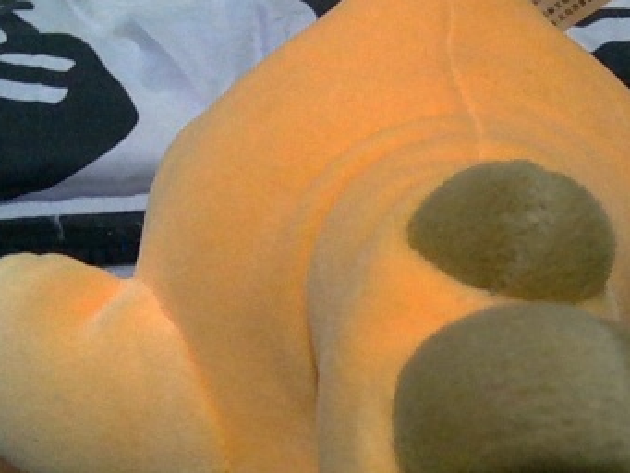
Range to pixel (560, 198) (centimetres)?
6.5 cm

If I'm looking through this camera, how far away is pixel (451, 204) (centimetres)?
6.8 cm

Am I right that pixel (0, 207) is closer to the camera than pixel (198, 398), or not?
No

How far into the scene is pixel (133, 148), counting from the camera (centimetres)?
24.6 cm

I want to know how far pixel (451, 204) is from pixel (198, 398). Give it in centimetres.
6.2 cm

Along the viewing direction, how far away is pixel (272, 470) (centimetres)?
10.6 cm

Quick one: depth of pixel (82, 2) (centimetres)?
39.2 cm

